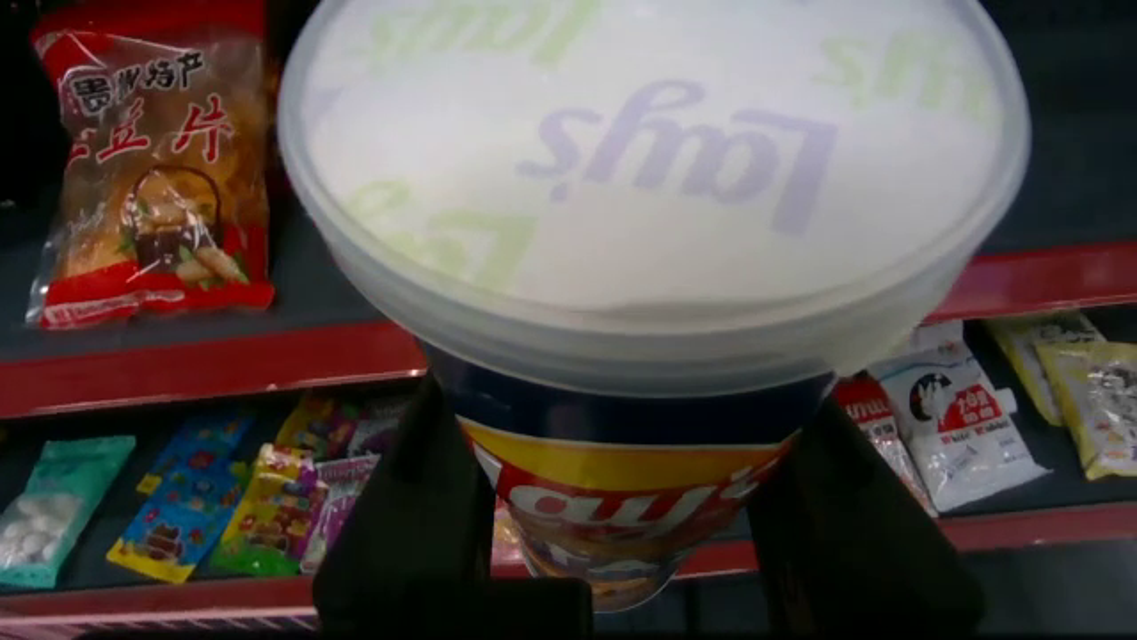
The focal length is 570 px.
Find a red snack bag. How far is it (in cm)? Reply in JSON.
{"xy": [160, 160], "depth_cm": 39.5}
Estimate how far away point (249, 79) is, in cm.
43.2
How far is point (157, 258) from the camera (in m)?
0.388
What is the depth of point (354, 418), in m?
0.825
